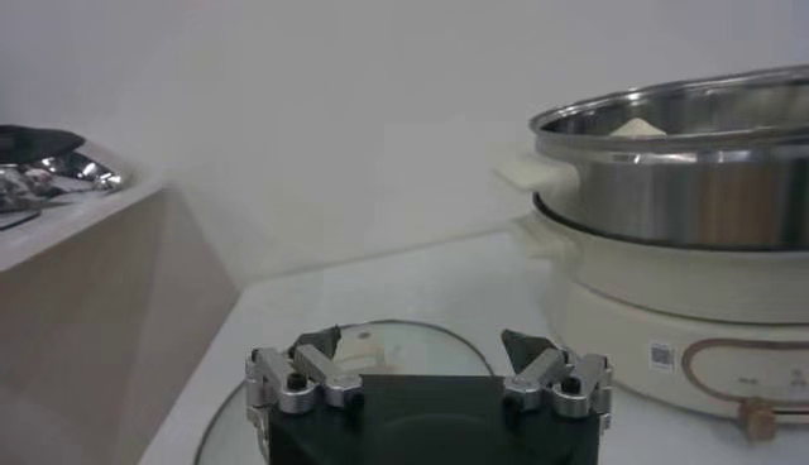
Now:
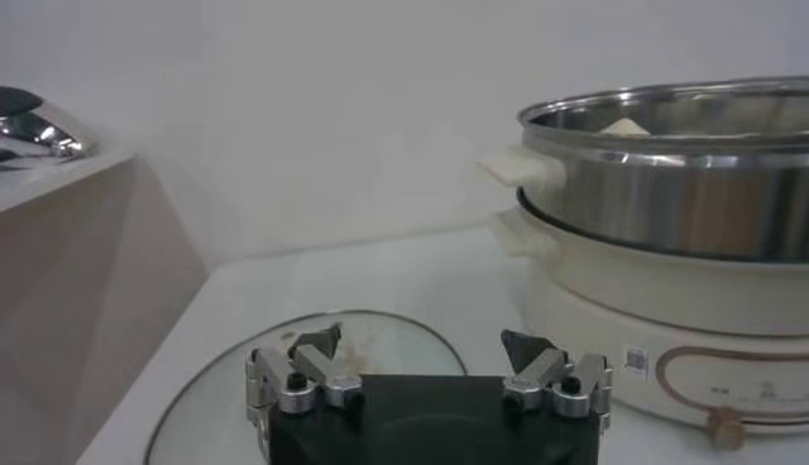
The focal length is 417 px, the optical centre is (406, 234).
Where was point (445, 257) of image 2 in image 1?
[467, 264]
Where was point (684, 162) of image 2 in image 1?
[696, 159]
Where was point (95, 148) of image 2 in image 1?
[132, 180]
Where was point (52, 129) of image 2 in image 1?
[93, 165]
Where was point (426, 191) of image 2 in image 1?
[445, 201]
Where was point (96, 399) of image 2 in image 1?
[140, 419]
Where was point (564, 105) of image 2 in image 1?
[574, 109]
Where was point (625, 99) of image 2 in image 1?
[634, 99]
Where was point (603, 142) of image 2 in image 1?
[614, 144]
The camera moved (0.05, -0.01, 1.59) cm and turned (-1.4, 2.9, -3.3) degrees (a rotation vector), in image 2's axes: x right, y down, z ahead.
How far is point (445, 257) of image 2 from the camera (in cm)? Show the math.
Match in image 1: (467, 264)
Lens distortion: small
Corrected for the turn = (467, 264) rotated by (1.4, -2.9, 3.3) degrees = (444, 256)
Shift in x = 444 - 445 = -1 px, too small to triangulate
Depth by eye ≈ 61.2 cm
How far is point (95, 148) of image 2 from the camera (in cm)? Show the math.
Match in image 1: (132, 180)
Lens distortion: small
Corrected for the turn = (132, 180) rotated by (1.4, -2.9, 3.3) degrees = (104, 151)
Shift in x = 104 - 95 = 9 px, too small to triangulate
Depth by eye ≈ 57.8 cm
